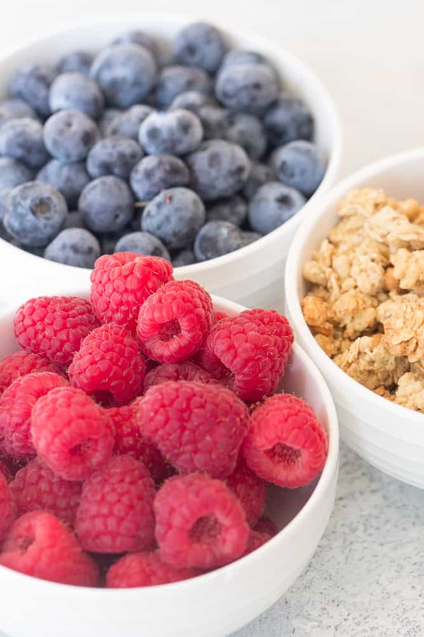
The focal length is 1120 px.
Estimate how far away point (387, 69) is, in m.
0.411
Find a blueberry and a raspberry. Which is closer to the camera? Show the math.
Blueberry: pixel (124, 74), depth ≈ 33.9 cm
Raspberry: pixel (195, 424), depth ≈ 22.8 cm
Compare the depths: 22.8 < 33.9
Closer: raspberry
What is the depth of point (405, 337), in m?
0.263
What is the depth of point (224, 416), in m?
0.229
